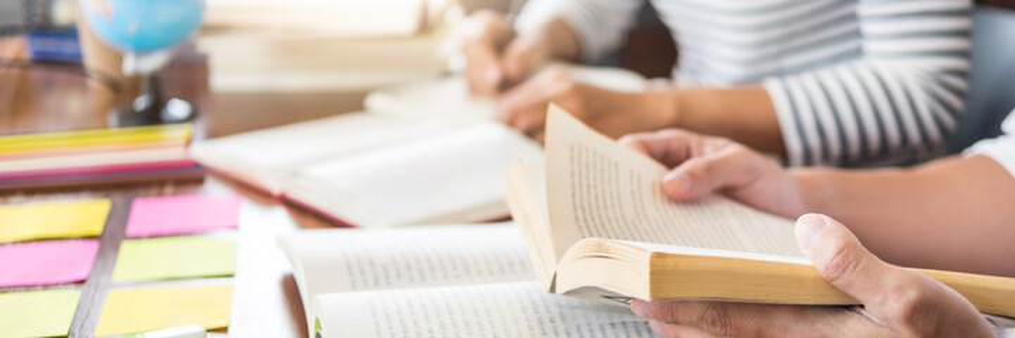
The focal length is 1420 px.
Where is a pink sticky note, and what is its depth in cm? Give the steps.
Location: (182, 214)
Endpoints: (127, 220), (238, 209)
Apparent size = √((238 − 127)² + (220 − 209)²) = 112 px
Actual size ≈ 7.6 cm
Distance from the camera = focal length × actual size / apparent size = 1420 × 7.6 / 112 = 96.4 cm
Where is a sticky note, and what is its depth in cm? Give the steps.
Location: (175, 258)
Endpoints: (117, 262), (235, 254)
Apparent size = √((235 − 117)² + (262 − 254)²) = 118 px
Actual size ≈ 7.4 cm
Distance from the camera = focal length × actual size / apparent size = 1420 × 7.4 / 118 = 89.1 cm
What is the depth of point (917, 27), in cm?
109.6
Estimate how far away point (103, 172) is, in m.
1.033
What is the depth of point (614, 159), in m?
0.881
